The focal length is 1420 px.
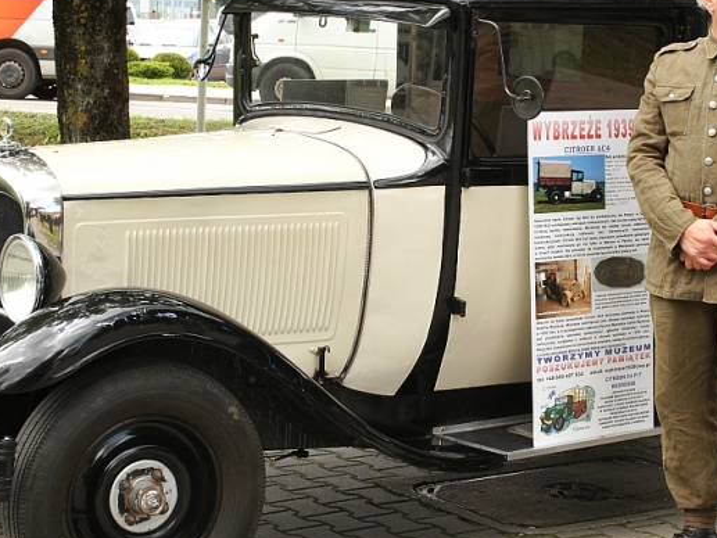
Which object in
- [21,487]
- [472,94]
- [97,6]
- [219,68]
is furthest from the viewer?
[219,68]

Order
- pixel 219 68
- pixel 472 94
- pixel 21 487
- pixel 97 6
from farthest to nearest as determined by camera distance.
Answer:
pixel 219 68 > pixel 97 6 > pixel 472 94 > pixel 21 487

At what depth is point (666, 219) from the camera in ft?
15.1

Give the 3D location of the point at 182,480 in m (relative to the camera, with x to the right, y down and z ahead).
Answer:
(-0.53, 0.64, 4.42)

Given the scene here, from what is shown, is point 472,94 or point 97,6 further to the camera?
point 97,6

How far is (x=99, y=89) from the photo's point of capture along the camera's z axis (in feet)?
29.5

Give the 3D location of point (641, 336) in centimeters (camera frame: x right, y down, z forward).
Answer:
(106, 25, 528)

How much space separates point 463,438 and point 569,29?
1547 mm

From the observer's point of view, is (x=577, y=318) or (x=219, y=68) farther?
(x=219, y=68)

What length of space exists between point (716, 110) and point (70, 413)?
88.0 inches

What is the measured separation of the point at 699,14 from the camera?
17.7 ft

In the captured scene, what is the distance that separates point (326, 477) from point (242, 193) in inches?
67.0

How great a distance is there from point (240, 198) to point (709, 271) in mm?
1550

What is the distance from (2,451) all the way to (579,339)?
2062 mm

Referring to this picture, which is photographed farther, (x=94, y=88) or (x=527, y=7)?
(x=94, y=88)

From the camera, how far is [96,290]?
4452mm

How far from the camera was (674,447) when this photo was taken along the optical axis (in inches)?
188

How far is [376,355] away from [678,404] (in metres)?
1.06

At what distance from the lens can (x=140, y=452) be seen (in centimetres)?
434

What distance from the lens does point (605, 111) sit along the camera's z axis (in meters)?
5.19

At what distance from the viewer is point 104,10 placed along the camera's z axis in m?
8.86

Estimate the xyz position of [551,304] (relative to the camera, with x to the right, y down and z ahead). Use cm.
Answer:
(69, 13, 507)

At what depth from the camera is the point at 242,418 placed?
4433 mm
